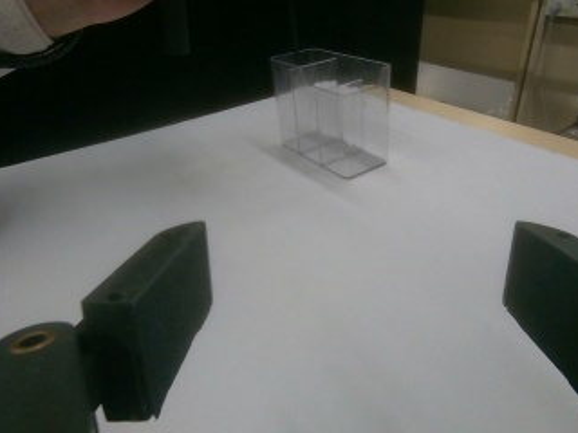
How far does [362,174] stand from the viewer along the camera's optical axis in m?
0.40

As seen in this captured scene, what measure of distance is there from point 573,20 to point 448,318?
62.60 inches

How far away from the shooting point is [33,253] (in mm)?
345

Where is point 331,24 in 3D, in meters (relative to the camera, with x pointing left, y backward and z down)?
(-0.119, -1.071, -0.530)

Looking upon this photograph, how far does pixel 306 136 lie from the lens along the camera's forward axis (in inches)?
16.59

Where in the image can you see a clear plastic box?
[333, 110]

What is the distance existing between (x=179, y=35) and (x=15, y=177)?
0.844ft

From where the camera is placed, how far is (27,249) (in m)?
0.35

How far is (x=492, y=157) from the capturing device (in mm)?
396

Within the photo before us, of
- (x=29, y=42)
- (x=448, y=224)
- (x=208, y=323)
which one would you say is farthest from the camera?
(x=29, y=42)

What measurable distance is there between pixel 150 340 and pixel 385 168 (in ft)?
1.19

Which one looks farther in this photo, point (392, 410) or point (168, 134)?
point (168, 134)

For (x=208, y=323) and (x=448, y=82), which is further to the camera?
(x=448, y=82)

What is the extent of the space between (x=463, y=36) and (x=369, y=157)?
160.6cm

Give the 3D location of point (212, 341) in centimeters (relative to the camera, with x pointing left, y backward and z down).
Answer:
(4.6, -24.5, 7.7)

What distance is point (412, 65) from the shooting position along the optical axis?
1.29 m

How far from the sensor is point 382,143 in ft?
1.29

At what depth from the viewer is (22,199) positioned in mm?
427
